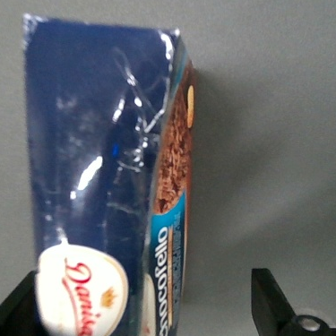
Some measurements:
**Question:** I'd like the distance from the camera to the spot at pixel (198, 144). I need it in centimetres. Digits only.
**Answer:** 20.8

**Question:** What's the depth to the cookie box at (108, 163) (centimetres)? Digits only.
**Answer:** 9.3

**Question:** is the spot at pixel (269, 141) more distant from the lens than the spot at pixel (101, 268)
Return a boolean.
**Answer:** true

**Question:** For the spot at pixel (170, 96) and the spot at pixel (295, 289), which is farther from the camera?
**Answer:** spot at pixel (295, 289)

